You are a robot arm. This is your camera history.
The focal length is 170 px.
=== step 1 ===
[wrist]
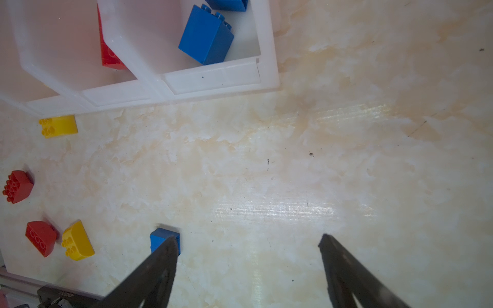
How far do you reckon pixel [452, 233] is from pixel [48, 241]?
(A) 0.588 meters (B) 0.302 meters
A
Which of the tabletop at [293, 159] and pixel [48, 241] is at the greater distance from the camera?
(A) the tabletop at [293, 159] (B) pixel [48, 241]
B
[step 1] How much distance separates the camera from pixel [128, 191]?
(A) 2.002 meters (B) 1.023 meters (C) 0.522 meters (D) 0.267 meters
D
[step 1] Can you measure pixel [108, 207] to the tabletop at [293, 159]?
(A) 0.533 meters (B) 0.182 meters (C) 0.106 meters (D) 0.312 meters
D
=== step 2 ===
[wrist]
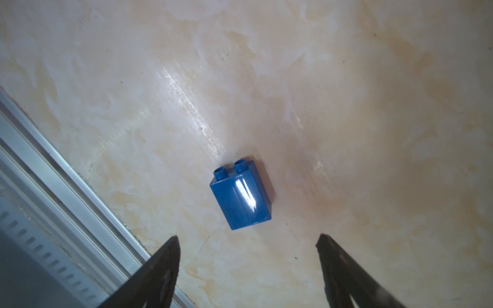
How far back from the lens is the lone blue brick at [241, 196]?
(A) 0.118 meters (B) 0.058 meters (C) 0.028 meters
A
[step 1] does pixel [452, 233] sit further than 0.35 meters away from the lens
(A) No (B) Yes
A
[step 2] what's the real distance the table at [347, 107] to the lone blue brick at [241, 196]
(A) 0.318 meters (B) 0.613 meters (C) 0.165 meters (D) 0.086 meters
D
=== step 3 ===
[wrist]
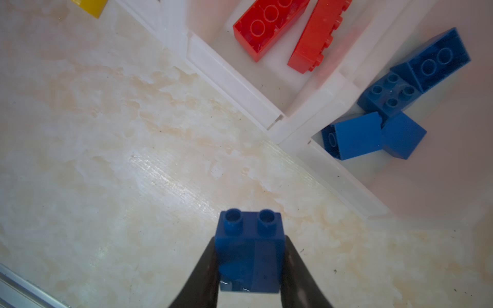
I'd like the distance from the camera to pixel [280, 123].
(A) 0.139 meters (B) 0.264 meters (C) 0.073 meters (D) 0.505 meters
A
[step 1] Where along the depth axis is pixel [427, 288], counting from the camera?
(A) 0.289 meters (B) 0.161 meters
B
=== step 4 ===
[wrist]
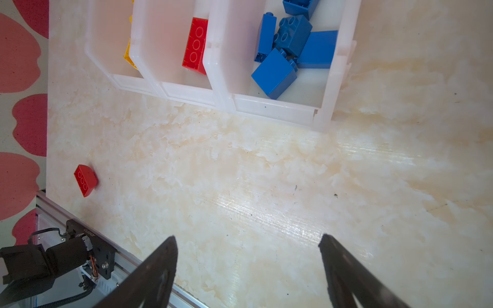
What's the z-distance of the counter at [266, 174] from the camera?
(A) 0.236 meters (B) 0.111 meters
A
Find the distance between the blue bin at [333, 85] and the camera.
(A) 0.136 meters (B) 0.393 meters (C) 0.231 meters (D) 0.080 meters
A
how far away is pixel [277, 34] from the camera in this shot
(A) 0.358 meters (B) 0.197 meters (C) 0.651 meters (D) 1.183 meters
B
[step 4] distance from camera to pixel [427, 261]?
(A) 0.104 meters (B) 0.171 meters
B
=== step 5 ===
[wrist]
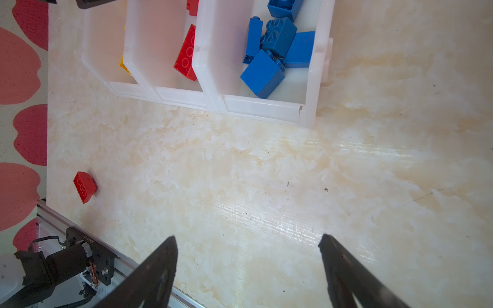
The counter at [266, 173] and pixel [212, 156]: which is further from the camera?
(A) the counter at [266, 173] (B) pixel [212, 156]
B
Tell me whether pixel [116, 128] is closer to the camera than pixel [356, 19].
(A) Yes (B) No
B
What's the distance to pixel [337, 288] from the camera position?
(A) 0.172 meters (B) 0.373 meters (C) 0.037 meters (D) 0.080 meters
D
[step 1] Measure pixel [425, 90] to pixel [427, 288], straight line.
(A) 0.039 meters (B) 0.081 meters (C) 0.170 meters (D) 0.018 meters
C
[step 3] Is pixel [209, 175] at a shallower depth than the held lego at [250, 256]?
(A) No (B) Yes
A
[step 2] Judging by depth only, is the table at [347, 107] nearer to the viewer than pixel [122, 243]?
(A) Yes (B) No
A
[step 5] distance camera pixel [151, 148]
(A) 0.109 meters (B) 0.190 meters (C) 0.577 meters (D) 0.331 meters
D
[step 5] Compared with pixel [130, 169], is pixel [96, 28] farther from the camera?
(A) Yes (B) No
B
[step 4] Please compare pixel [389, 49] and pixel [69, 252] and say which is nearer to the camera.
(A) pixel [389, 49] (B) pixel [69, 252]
A
